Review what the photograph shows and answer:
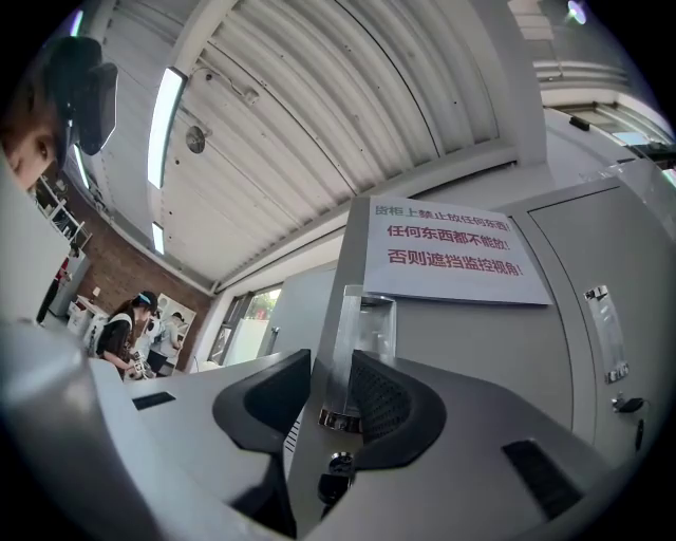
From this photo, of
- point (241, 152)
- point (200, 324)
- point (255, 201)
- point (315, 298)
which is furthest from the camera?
point (200, 324)

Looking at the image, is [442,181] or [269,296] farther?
[269,296]

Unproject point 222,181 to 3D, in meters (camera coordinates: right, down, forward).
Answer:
(-1.186, -0.949, 1.327)

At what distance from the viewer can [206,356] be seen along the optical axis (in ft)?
8.569

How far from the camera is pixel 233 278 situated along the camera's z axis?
2.849m

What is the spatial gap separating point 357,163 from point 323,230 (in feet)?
2.115

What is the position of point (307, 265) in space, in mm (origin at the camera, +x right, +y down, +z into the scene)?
(-314, -69, 1760)

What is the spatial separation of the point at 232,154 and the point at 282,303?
1.532 m

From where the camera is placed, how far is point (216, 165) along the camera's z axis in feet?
3.863

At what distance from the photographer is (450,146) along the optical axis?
0.808 m

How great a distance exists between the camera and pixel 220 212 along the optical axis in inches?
67.00

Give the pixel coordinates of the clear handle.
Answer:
(368, 321)

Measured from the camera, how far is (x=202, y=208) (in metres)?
1.665

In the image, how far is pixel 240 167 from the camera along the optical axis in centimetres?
120.2

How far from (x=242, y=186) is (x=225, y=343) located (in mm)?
2686

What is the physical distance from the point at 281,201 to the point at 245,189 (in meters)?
0.409

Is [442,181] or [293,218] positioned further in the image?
[293,218]

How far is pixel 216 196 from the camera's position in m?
1.492
